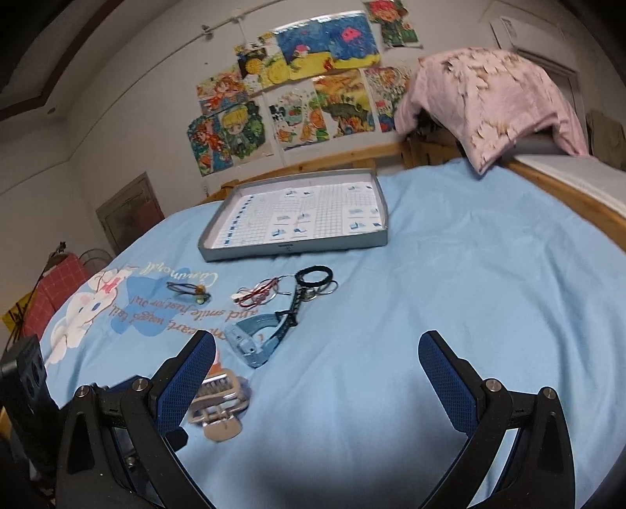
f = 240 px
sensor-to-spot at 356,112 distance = 107.3 cm
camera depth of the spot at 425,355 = 9.8 cm
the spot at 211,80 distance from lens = 100.9 cm
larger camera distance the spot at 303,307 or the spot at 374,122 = the spot at 374,122
